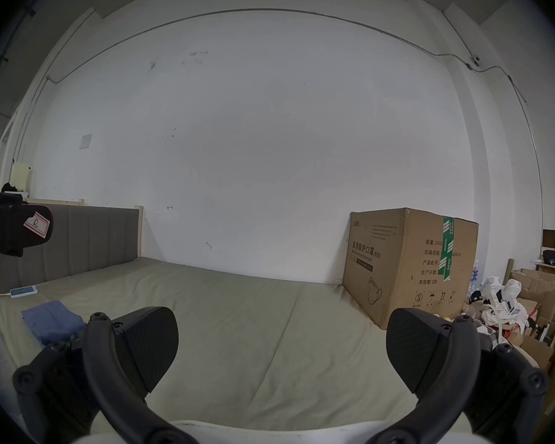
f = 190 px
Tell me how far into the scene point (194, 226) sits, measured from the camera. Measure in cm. 122.0 centimetres
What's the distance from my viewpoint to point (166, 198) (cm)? 121.8 centimetres
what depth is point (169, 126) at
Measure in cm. 121.0 centimetres
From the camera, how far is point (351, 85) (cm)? 119.5 centimetres
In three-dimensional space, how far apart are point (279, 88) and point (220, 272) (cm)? 139.3 centimetres
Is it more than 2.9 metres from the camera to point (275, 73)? no
